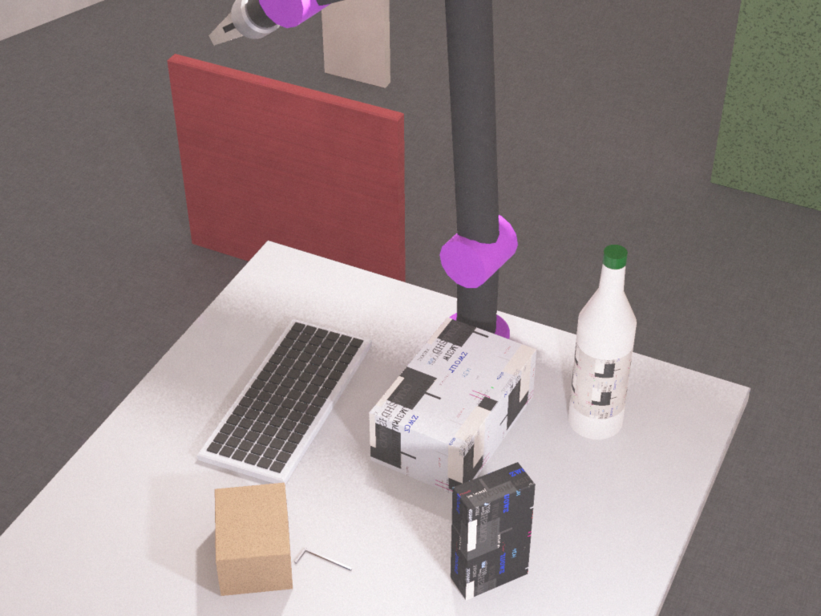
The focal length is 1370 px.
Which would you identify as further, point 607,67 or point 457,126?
point 607,67

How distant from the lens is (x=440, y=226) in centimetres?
373.1

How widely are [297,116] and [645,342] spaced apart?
1007mm

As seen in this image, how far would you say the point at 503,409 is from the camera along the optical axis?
1853 mm

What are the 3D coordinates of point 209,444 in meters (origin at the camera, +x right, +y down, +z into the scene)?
(-0.274, 0.187, 1.875)

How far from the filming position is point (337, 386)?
1.961m

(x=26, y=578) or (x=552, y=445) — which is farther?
(x=552, y=445)

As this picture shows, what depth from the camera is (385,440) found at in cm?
182.8

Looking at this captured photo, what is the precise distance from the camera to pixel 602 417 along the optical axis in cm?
187.1

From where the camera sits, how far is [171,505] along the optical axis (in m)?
1.811

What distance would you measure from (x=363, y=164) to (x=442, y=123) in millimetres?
939

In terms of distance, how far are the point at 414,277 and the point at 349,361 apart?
1.581 metres

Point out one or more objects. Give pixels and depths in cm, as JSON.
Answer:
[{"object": "box", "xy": [491, 530], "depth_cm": 162.8}]

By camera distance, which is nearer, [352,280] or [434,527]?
[434,527]

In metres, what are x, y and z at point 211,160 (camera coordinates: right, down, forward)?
(-0.500, -0.371, 3.446)

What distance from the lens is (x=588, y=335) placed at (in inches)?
70.40

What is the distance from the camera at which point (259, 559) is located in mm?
1662

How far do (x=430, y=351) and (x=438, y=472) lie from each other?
0.589ft
